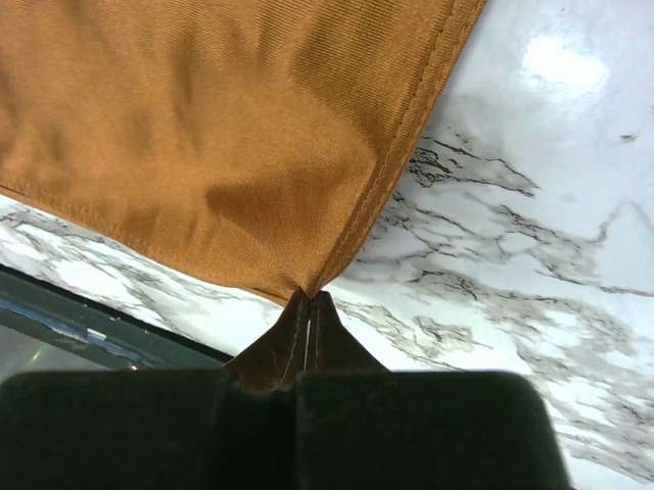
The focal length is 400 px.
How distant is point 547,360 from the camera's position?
171 mm

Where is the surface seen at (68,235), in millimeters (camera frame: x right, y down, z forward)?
(-138, -6, 210)

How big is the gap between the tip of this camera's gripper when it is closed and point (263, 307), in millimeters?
66

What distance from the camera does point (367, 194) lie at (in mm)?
123

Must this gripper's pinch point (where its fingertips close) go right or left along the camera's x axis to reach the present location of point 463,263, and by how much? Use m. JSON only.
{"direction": "right", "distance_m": 0.053}

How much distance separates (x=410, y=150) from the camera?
0.109 m

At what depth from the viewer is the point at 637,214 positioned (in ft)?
0.354

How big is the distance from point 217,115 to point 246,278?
0.077 m

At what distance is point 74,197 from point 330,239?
0.123 meters

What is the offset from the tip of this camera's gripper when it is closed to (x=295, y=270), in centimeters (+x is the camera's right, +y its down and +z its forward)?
(-0.7, -1.1, 0.6)

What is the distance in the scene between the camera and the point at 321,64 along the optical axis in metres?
0.100

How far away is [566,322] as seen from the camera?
0.149 metres

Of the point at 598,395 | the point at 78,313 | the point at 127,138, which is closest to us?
the point at 127,138

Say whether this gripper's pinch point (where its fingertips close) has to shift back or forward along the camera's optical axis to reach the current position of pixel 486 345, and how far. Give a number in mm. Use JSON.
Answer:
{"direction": "forward", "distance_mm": 27}

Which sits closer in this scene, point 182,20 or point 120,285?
point 182,20

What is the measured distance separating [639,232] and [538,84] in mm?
56

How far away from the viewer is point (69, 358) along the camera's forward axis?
397mm

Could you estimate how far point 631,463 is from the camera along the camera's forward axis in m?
0.223

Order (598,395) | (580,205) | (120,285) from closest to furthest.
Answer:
(580,205), (598,395), (120,285)

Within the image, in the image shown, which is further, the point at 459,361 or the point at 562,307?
the point at 459,361

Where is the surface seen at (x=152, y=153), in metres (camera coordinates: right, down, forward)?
(-0.064, -0.034, 0.144)

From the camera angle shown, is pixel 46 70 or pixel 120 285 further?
pixel 120 285

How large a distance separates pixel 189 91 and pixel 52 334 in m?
0.330

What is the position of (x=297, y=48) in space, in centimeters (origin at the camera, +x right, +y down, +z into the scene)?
(-0.8, -4.9, 9.8)

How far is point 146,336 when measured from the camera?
0.294 meters

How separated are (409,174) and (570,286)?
7.0 cm
